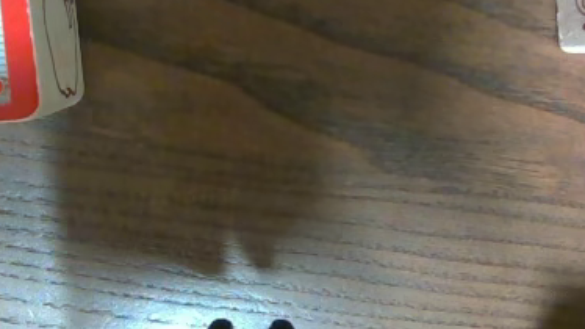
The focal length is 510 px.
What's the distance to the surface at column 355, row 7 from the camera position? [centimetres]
10.3

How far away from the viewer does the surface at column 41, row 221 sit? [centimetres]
9.9

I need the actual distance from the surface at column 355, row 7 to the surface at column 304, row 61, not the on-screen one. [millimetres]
15

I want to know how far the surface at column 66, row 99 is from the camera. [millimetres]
80

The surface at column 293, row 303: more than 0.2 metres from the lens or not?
No.

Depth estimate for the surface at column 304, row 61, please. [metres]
0.103

